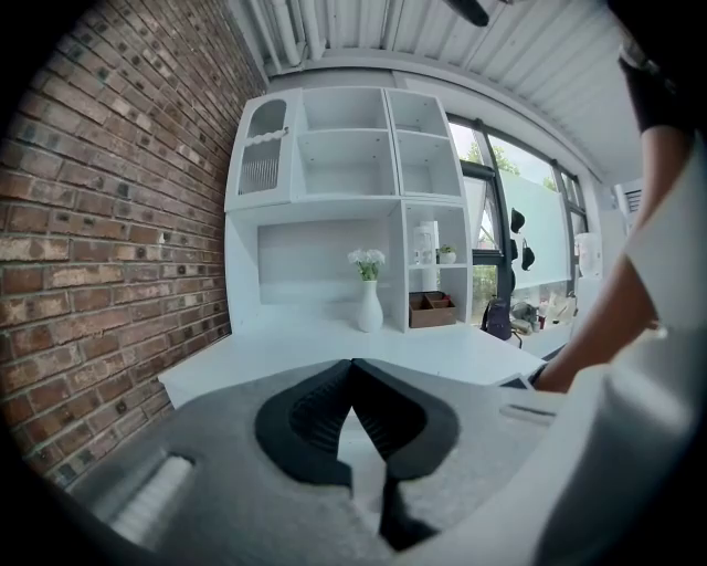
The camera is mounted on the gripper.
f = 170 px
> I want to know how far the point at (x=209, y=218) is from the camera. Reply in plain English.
Looks like 58.2 centimetres.
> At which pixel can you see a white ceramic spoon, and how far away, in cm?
I don't see the white ceramic spoon anywhere in the frame.
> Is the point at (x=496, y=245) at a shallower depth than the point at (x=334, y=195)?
No.
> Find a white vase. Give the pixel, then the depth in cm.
(x=368, y=305), 63.6 centimetres
